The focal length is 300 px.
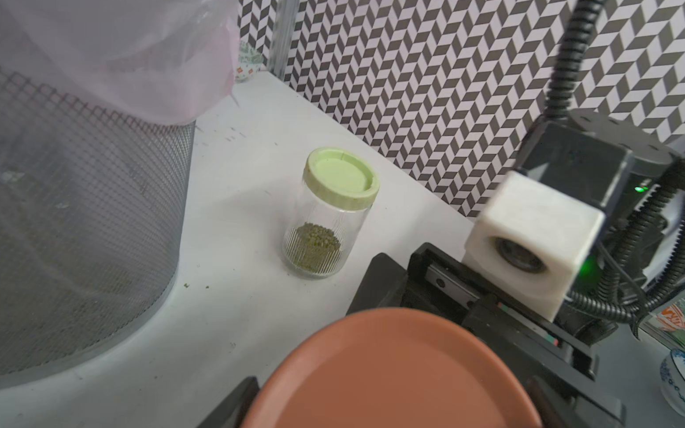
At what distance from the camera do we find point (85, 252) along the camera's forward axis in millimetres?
179

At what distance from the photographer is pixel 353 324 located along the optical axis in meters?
0.087

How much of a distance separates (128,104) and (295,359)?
0.123 m

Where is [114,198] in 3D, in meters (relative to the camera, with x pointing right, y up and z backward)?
(-0.119, 0.007, -0.172)

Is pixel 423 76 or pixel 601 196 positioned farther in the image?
pixel 423 76

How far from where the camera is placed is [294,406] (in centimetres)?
7.6

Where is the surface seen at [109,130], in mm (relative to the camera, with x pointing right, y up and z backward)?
(-105, 35, -149)

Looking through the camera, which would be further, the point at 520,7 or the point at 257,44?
the point at 257,44

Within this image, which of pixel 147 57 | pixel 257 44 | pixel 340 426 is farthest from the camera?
pixel 257 44

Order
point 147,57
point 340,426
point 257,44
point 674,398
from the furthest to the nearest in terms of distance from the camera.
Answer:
point 257,44, point 674,398, point 147,57, point 340,426

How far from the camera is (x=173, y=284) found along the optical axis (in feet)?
0.970

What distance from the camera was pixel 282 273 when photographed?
1.143 feet

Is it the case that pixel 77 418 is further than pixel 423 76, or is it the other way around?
pixel 423 76

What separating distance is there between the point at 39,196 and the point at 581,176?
212mm

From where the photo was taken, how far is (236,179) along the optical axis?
437 mm

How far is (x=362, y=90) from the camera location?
2.320 feet

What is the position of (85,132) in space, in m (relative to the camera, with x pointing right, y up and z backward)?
(-0.109, 0.033, -0.143)

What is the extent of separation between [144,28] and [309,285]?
0.896 feet

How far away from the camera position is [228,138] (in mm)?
502

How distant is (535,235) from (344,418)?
0.236 feet

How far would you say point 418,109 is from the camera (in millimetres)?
651

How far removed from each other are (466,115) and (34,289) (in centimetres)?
64.6

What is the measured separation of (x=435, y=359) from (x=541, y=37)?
0.621 m
